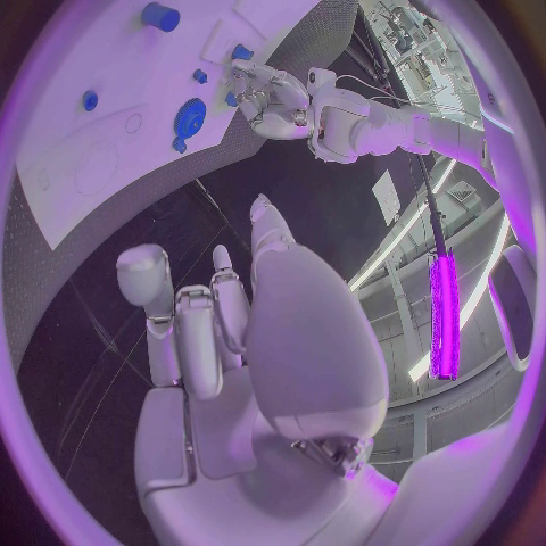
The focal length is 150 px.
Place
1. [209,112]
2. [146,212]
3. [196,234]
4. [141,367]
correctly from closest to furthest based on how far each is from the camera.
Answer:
[209,112], [141,367], [146,212], [196,234]

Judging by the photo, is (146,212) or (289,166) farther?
(289,166)

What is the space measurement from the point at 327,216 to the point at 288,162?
40.4 cm

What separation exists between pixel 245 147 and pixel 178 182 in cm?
33.5

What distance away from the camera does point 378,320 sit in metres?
2.318

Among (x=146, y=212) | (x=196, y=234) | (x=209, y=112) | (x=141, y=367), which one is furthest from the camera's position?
(x=196, y=234)

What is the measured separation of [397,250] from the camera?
2.454 meters

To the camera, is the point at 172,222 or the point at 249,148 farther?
the point at 172,222

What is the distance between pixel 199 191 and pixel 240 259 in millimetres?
462

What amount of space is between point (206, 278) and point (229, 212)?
0.408m

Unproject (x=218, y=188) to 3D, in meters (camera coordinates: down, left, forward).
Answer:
(-0.456, 0.336, 0.961)

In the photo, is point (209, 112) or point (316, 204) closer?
point (209, 112)

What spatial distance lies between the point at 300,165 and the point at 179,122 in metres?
0.913

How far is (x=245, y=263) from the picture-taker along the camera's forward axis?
1057mm

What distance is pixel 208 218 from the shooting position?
0.923 meters

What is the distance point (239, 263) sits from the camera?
102.4cm

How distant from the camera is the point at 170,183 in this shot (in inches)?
11.96

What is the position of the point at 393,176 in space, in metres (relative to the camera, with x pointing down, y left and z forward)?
(-0.608, -1.005, 0.899)

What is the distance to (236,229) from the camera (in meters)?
1.048

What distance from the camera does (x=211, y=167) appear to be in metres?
0.442

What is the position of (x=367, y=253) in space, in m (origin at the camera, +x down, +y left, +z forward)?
(-0.116, -0.800, 1.071)

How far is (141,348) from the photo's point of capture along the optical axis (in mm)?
535

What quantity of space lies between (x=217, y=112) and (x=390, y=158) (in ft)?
4.345
